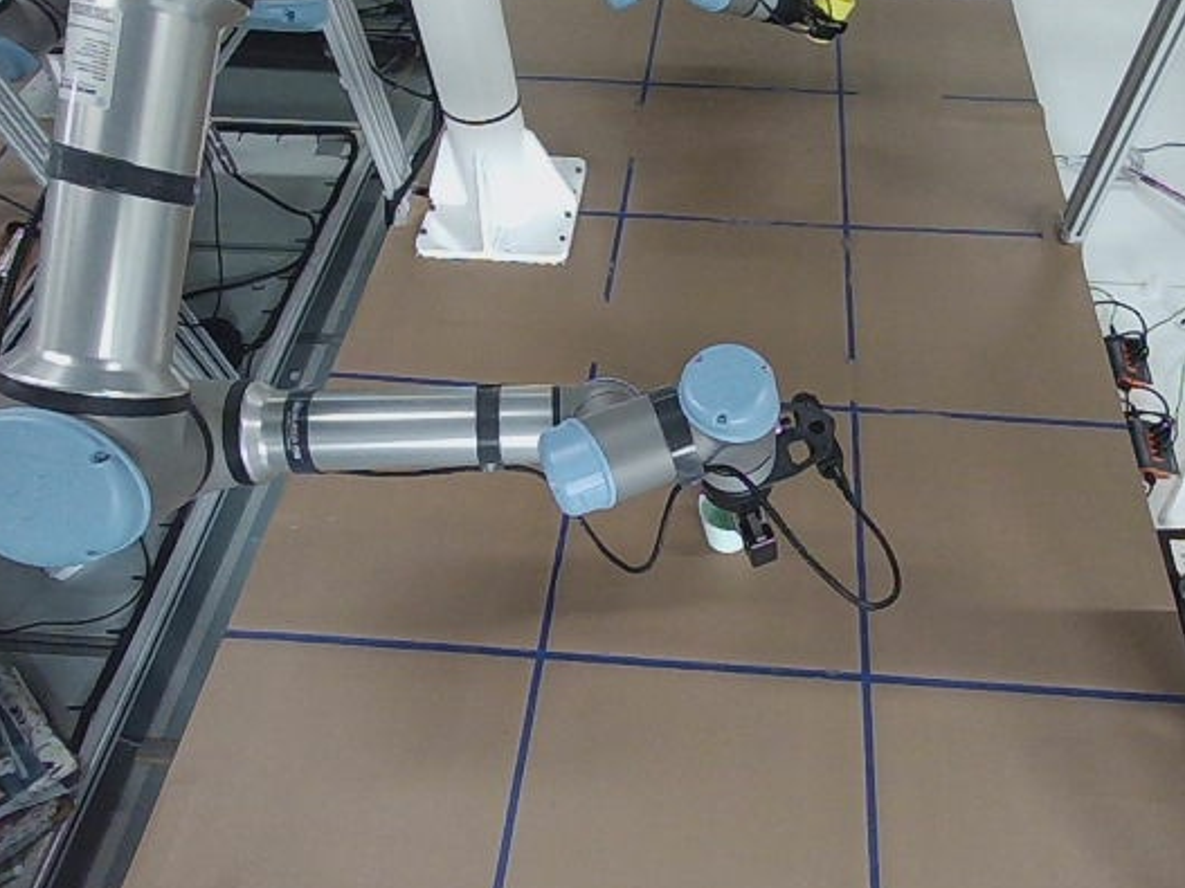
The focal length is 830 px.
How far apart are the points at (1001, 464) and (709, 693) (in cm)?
53.2
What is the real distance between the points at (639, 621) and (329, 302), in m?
1.887
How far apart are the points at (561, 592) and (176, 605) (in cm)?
127.4
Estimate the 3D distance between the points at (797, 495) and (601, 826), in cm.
48.3
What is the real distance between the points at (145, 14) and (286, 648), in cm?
75.0
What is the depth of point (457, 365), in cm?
128.3
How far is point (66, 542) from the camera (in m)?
0.564
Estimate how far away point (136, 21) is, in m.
0.528
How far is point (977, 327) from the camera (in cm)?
133.7
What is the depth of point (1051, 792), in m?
0.932
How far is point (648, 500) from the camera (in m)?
1.148
